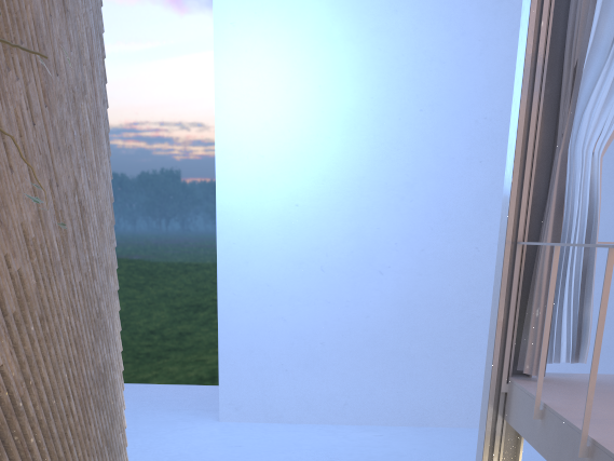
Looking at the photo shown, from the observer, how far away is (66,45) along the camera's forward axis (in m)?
3.91

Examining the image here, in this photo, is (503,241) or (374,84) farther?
(374,84)

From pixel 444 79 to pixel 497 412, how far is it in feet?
21.5

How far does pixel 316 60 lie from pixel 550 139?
20.8 feet

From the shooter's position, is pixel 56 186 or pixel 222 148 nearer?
pixel 56 186

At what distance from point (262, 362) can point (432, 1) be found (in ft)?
11.8

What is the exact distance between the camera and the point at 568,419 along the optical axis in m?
2.72

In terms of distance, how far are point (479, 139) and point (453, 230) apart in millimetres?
825

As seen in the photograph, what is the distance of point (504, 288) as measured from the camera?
142 inches

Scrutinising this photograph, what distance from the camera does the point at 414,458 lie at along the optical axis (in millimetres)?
8303

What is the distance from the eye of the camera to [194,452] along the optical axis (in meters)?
8.32

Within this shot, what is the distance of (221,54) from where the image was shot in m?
9.87

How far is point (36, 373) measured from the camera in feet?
8.97

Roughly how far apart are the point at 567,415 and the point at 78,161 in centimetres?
230

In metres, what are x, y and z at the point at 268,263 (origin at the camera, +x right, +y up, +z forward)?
(-0.40, -0.33, 9.85)

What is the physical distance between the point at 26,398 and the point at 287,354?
24.1 feet

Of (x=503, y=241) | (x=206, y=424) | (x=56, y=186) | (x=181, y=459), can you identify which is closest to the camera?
(x=56, y=186)

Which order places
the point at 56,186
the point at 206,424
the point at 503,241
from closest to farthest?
the point at 56,186 < the point at 503,241 < the point at 206,424

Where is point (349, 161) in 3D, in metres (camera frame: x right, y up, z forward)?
(0.41, 0.60, 9.86)

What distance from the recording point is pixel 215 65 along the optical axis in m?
9.87

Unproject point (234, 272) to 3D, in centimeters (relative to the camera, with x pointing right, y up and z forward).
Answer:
(-74, -41, 986)

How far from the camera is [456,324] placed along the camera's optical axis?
983cm

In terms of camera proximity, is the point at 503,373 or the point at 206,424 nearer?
the point at 503,373
